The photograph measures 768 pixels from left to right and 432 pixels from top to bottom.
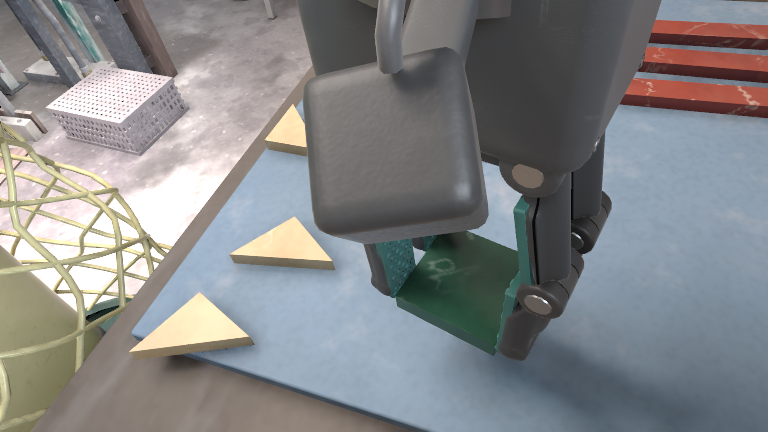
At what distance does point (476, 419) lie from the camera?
0.23 metres

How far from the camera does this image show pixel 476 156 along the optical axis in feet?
0.21

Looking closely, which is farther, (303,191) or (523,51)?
(303,191)

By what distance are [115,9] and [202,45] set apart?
0.50 meters

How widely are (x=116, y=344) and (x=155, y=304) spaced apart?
3.2 centimetres

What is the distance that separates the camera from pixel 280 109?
1.437 feet

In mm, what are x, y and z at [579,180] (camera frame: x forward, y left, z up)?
(157, -63, 12)

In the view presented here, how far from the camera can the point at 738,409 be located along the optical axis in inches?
8.78

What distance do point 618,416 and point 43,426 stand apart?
0.983ft

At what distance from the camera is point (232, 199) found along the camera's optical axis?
1.157ft

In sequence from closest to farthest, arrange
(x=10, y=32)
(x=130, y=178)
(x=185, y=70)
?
(x=130, y=178)
(x=185, y=70)
(x=10, y=32)

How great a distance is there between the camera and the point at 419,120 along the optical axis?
0.06 m

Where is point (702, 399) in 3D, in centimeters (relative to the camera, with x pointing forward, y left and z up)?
(22.8, -15.0, -8.6)

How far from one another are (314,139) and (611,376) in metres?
0.23

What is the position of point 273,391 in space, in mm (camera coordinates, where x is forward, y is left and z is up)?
(264, 60, -96)

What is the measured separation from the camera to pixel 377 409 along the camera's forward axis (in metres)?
0.24

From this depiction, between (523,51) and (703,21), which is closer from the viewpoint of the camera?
(523,51)

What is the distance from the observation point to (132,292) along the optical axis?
139.2 cm

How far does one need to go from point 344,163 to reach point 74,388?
293 mm

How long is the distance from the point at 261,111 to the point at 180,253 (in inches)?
65.88

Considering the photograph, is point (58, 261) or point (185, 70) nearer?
point (58, 261)

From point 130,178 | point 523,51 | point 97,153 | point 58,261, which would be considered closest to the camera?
point 523,51

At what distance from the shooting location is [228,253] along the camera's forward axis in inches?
12.57
